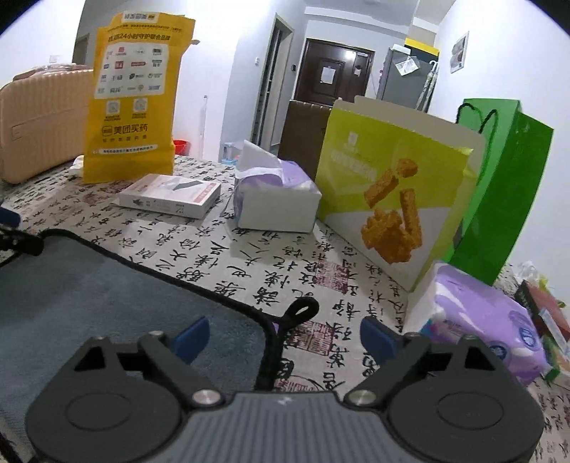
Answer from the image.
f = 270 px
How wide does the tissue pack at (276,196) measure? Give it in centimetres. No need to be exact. approximately 11 centimetres
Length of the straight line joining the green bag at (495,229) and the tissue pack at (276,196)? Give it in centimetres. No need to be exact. approximately 29 centimetres
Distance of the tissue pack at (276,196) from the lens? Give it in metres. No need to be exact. approximately 0.32 metres
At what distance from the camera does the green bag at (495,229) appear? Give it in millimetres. approximately 264 millimetres
